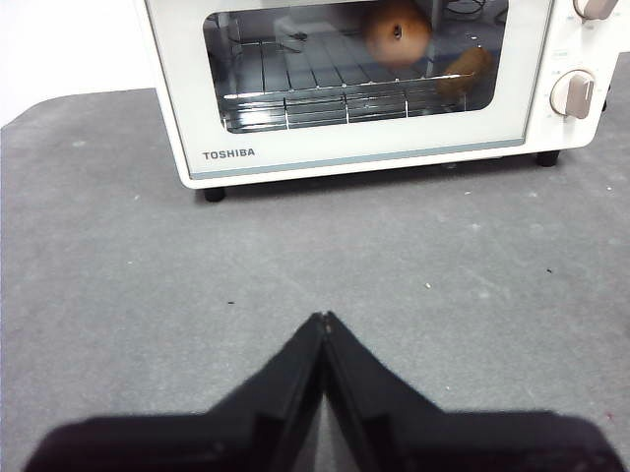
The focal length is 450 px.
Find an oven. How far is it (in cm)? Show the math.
Pixel: (296, 158)
Edges: (159, 101), (605, 101)
Size in the image = 605 − 159 = 446 px
True size ≈ 35.6 cm
Distance from the camera = focal length × true size ÷ size in the image = 450 × 35.6 ÷ 446 = 35.9 cm
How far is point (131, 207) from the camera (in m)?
0.41
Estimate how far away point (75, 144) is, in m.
0.54
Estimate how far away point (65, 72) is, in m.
0.69
